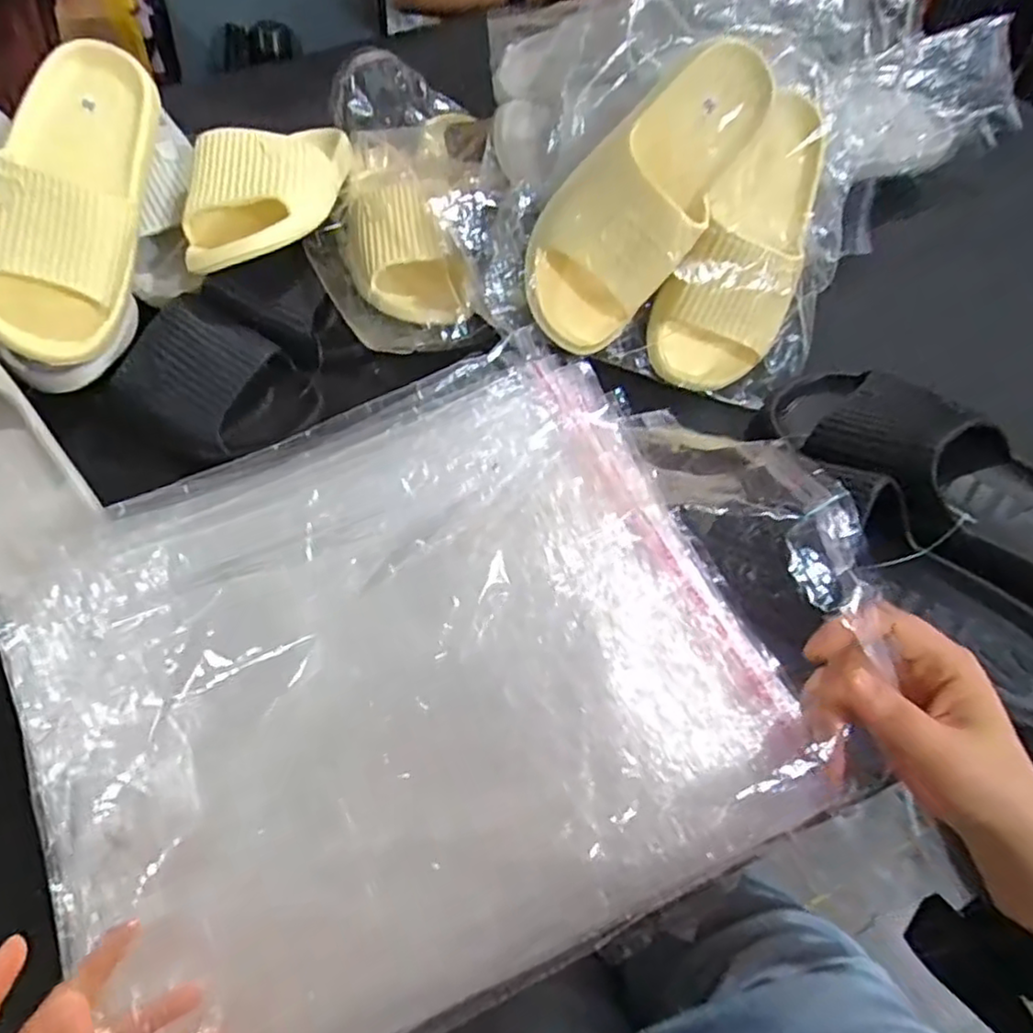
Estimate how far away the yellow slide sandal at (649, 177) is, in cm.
50.0
